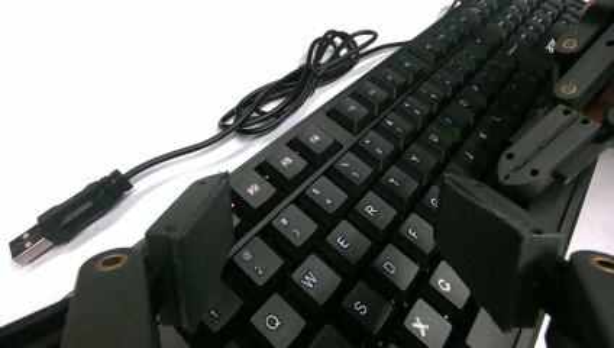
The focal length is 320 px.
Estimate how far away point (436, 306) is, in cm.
11.6
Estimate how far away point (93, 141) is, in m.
0.154
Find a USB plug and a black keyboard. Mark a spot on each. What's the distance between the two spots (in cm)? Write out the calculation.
USB plug: at (71, 215), depth ~ 12.2 cm
Black keyboard: at (339, 279), depth ~ 11.1 cm
Offset in the image plane ~ 10.6 cm
Depth offset = 12.2 - 11.1 = 1.1 cm
Straight-line distance = sqrt(offset in the image plane**2 + depth offset**2) = sqrt(10.6**2 + 1.1**2) = 10.7 cm
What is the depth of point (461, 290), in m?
0.116
